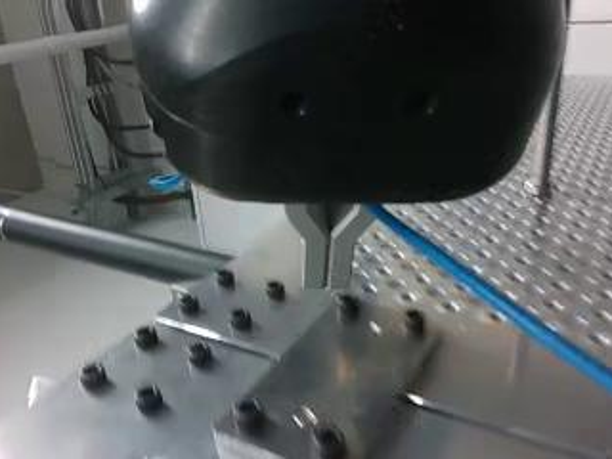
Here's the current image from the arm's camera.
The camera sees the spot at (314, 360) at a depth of 23.0 centimetres.
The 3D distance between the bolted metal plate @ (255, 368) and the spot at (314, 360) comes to 2.4 centimetres.
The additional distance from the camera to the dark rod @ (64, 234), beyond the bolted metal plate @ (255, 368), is 21.8 centimetres.
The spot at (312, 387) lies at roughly 21.4 centimetres from the camera.
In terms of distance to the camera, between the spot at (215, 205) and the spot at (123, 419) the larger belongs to the spot at (215, 205).
